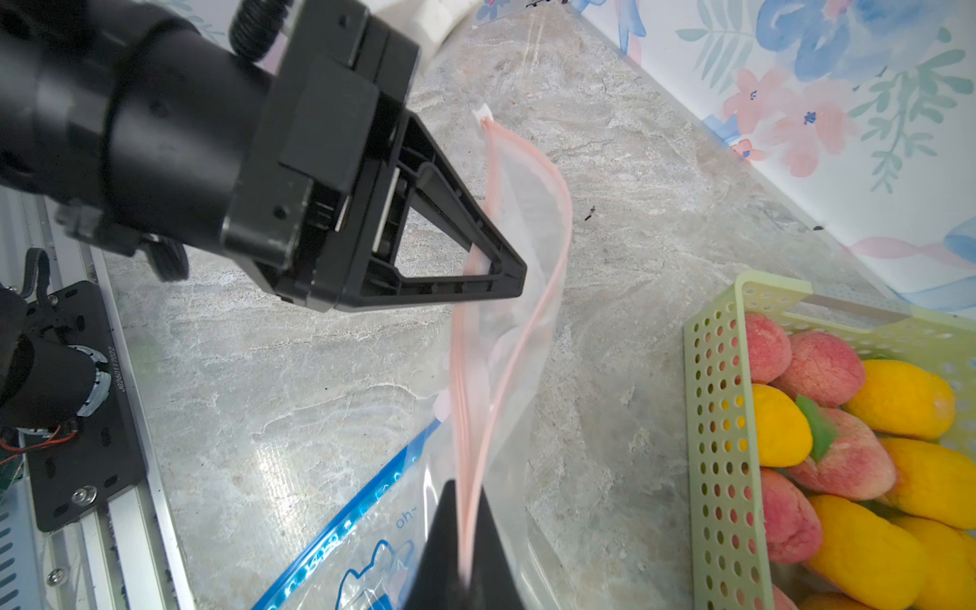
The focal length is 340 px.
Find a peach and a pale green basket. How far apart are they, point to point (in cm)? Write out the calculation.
Peach: at (852, 473), depth ≈ 26.0 cm
Pale green basket: at (723, 583), depth ≈ 24.6 cm
Difference across the image ≈ 12.7 cm
Depth difference = 26.0 − 24.6 = 1.4 cm
Total distance = √(difference across the image² + depth difference²) = √(12.7² + 1.4²) = 12.8 cm
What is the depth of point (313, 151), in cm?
8.3
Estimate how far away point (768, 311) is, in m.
0.309
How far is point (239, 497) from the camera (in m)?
0.279
